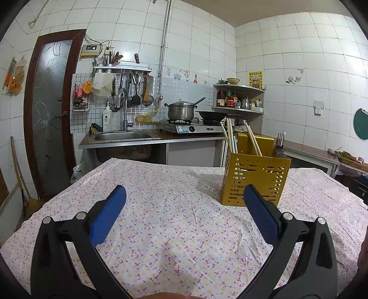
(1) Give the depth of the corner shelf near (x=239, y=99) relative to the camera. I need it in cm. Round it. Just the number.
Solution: 192
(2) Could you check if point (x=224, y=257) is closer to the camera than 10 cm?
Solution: No
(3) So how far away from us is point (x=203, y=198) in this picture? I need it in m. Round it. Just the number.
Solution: 0.33
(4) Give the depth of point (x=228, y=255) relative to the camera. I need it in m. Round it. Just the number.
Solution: 0.17
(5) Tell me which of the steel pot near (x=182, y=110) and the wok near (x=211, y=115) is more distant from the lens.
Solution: wok
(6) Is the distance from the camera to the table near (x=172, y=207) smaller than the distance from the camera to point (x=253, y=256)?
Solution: No
